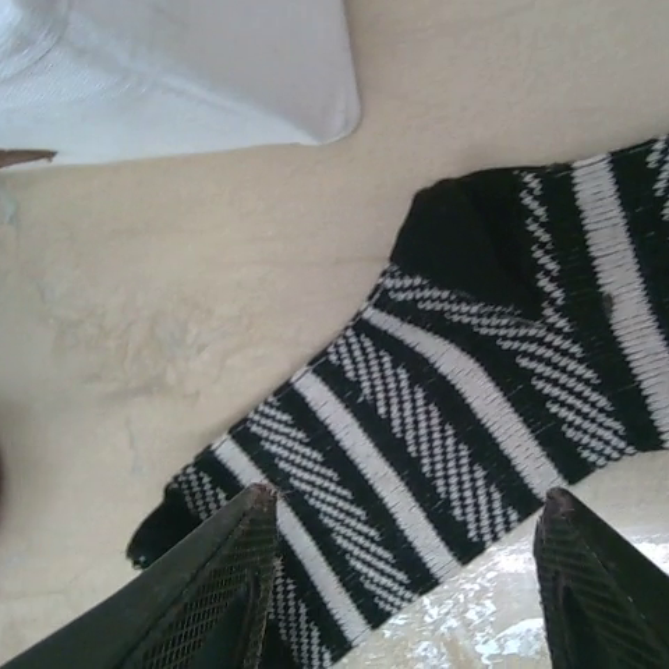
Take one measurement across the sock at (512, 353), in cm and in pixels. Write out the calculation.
Actual size ≈ 9.4 cm
Edges: (428, 189), (578, 481)
Size in the image = √((578 − 428)² + (481 − 189)²) = 328 px
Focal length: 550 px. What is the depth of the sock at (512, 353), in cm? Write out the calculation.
Depth = focal length × actual size ÷ size in the image = 550 × 9.4 ÷ 328 = 15.8 cm
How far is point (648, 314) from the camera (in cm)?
14.7
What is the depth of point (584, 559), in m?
0.076
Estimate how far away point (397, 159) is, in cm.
17.8
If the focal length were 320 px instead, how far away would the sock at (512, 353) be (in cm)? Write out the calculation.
Depth = focal length × actual size ÷ size in the image = 320 × 9.4 ÷ 328 = 9.2 cm
